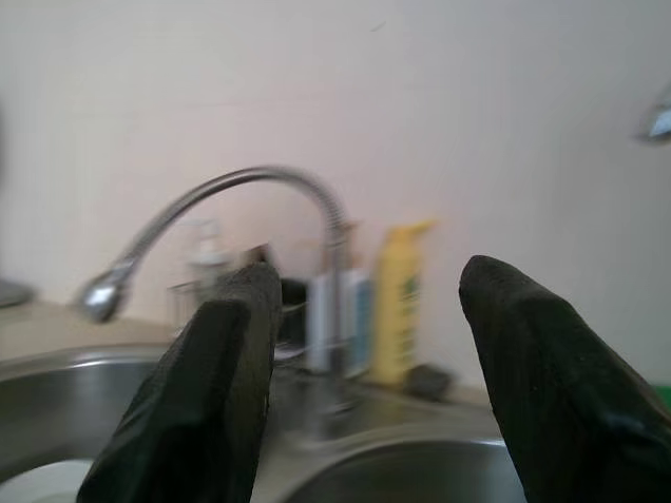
- Can you tell how far the surface at (68, 70) is from the camera? A rough figure will do. Write numbers in words.
- eighty-one centimetres
- Measure how far the surface at (396, 402) and the surface at (334, 367) are from each other. A rough figure will do. Write numbers in words.
- nine centimetres
- Estimate the camera's range to the surface at (68, 487). A rough figure will do. Write numbers in words.
- forty-nine centimetres
- Which one is less deep in the scene, the surface at (1, 91) or the surface at (334, 367)?
- the surface at (334, 367)
- How far off is the surface at (1, 91) from the surface at (68, 487)? A rough figure will do. Write numbers in words.
- eighty-two centimetres
- Is the distance from the camera to the surface at (39, 70) smaller than the distance from the camera to the surface at (366, 459)? Answer yes or no.
- no
- Tell me the distance from the viewpoint to the surface at (396, 402). A rough figure will do. Write numbers in words.
- forty-seven centimetres
